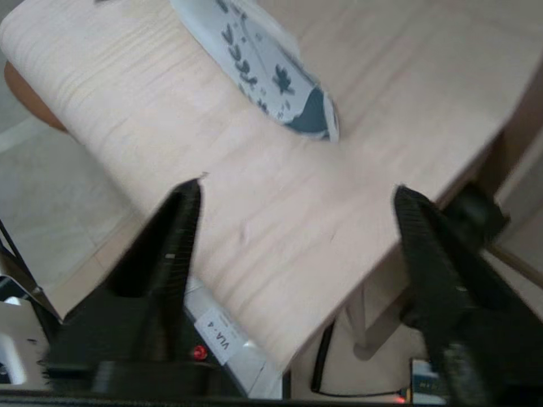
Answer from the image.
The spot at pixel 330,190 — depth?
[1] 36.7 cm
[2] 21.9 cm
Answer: 2
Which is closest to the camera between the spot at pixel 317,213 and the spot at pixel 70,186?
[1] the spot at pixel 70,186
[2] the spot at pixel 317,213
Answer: 2
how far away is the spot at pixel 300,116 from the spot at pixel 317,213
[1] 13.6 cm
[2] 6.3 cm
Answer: 2
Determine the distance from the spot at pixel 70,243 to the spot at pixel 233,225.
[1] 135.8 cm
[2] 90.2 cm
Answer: 1
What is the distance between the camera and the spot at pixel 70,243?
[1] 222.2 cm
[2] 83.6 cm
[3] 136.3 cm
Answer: 3
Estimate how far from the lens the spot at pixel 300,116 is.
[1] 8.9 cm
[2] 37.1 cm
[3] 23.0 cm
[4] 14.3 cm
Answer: 3
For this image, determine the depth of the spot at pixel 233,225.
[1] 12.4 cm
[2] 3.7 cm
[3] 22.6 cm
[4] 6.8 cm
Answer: 3
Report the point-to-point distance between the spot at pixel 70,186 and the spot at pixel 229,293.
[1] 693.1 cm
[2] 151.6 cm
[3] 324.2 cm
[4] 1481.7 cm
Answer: 2
